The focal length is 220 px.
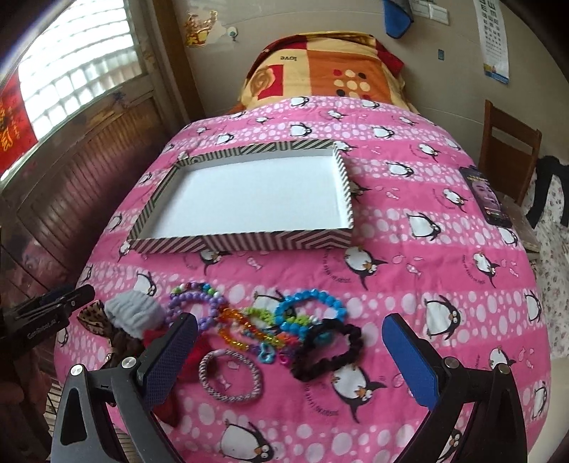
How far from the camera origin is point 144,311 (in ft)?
0.675

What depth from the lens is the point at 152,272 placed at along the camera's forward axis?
0.278 meters

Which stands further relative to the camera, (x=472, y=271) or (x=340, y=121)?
(x=340, y=121)

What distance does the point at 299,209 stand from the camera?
0.307 metres

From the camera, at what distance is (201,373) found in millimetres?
174

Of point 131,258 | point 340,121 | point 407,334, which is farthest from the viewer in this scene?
point 340,121

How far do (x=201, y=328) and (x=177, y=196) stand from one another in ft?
0.915

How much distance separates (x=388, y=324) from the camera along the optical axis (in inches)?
4.01

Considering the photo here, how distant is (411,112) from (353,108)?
18.5cm

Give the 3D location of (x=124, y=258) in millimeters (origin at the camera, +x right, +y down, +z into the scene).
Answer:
(-280, 9, 305)

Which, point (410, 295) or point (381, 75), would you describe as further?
point (381, 75)

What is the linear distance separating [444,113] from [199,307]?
42.74 inches

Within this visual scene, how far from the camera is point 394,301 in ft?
0.690

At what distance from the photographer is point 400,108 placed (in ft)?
1.506

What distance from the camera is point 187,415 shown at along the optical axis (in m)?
0.161

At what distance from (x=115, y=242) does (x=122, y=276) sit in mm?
107

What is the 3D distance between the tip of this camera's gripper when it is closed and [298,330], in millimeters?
80

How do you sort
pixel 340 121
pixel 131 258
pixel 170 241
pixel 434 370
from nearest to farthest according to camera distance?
pixel 434 370 < pixel 170 241 < pixel 131 258 < pixel 340 121

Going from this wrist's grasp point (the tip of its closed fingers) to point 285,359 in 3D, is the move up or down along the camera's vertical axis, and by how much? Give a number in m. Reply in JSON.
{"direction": "down", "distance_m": 0.065}

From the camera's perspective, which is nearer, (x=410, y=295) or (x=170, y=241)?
(x=410, y=295)

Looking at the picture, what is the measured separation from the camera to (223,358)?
0.199 meters

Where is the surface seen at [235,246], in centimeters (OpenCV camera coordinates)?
(-6.2, -0.7, 26.5)

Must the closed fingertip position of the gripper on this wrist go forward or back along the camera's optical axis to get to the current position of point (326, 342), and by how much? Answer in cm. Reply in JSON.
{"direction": "forward", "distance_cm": 6.7}

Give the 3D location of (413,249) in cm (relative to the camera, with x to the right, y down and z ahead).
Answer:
(16.1, -0.4, 24.6)

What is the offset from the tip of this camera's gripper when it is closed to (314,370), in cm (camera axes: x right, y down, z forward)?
(2.4, 6.9, 4.6)

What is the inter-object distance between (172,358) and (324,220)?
0.815 feet

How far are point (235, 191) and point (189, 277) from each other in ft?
0.546
